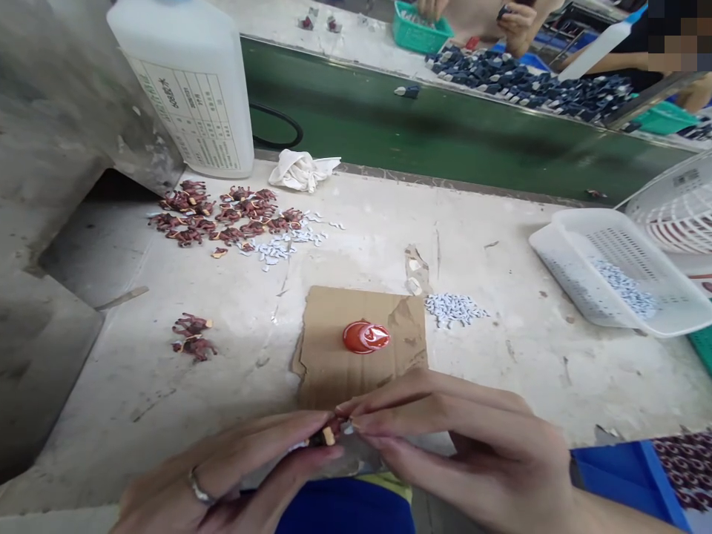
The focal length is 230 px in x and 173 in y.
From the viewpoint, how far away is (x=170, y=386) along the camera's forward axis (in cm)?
16.1

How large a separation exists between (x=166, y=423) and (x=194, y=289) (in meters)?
0.132

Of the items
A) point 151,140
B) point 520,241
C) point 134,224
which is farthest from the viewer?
point 520,241

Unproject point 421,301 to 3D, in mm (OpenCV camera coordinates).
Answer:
(71, 51, 266)

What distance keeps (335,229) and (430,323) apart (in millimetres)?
175

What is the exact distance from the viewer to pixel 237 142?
0.212 meters

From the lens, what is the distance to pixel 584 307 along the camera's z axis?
332 mm

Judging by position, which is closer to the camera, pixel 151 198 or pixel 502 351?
pixel 151 198

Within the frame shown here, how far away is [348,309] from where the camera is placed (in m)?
0.236

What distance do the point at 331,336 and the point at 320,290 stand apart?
6.0cm

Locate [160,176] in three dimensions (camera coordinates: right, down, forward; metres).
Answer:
(-0.191, -0.117, 0.205)

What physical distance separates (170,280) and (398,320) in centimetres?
22.8

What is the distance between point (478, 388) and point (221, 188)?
32.4 cm

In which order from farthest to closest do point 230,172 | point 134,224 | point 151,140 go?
point 230,172 → point 134,224 → point 151,140

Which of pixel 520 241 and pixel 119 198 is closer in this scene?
pixel 119 198

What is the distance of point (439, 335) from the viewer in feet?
0.845

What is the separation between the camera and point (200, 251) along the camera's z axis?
213mm

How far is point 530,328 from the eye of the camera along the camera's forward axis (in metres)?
0.299

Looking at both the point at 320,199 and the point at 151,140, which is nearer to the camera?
the point at 151,140

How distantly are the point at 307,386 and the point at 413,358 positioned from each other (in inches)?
4.15

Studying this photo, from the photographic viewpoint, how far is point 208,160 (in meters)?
0.224

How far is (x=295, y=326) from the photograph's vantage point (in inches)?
8.34

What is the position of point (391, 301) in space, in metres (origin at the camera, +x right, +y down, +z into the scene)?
(0.037, 0.049, 0.254)
